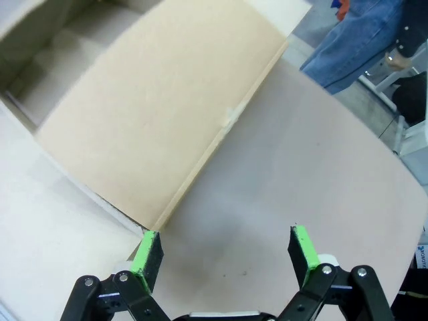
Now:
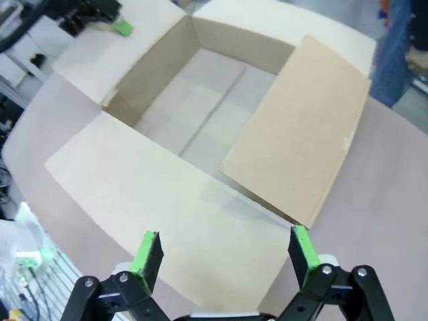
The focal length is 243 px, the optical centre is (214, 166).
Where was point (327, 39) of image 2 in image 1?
out of view
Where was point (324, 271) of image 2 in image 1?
on the gripper
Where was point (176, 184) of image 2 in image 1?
[6, 155]
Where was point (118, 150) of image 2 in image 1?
out of view
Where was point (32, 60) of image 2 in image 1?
out of view
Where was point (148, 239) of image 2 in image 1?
on the gripper
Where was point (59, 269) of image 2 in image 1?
out of view
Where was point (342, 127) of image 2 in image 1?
[226, 91]
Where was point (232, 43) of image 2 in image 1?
out of view
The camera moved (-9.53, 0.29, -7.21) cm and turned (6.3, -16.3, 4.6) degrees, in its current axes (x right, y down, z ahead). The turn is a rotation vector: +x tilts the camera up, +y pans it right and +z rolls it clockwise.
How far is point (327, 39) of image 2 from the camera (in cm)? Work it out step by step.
Same point in image 1: out of view, so can't triangulate
Depth: about 33.8 cm
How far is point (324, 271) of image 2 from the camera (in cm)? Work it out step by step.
Same point in image 1: it moves with the camera, so can't triangulate
Depth: about 9.1 cm
